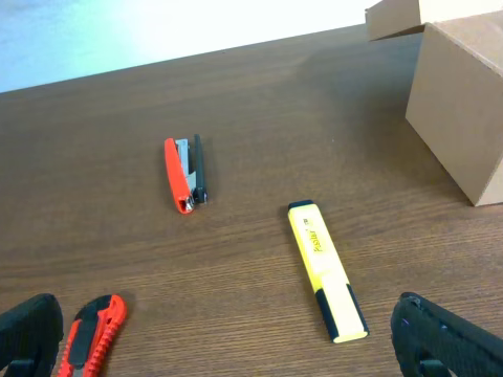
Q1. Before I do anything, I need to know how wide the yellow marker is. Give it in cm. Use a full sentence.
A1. From the image, the width of the yellow marker is estimated at 2.4 centimeters.

